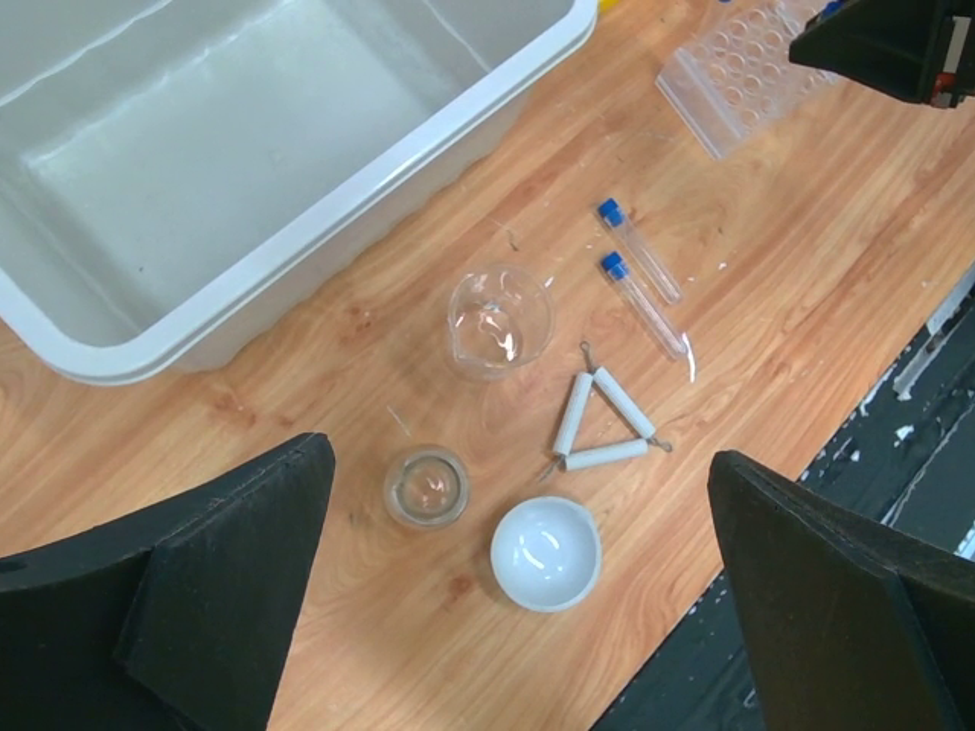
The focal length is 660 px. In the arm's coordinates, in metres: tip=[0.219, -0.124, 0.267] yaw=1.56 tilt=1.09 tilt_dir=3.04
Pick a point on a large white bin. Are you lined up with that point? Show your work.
Large white bin: at (147, 156)
Where the gripper would land if it went straight down: (450, 490)
Offset right in the image ≈ -0.192 m
Offset up in the image ≈ 0.193 m
Image right, in the arm's axes = (cos(yaw), sin(yaw)) = (cos(1.56), sin(1.56)) = (0.011, 1.000)
Image up, in the arm's axes = (-sin(yaw), cos(yaw)) = (-1.000, 0.011)
Move = offset right * image right + offset up * image up = -0.192 * (0.011, 1.000) + 0.193 * (-1.000, 0.011) = (-0.195, -0.190) m
New position = tip + move = (0.219, -0.124) + (-0.195, -0.190) = (0.024, -0.314) m
Length of the move = sqrt((-0.195)^2 + (-0.190)^2) = 0.272 m
Lined up (within 0.02 m)? 0.272 >= 0.02, so no
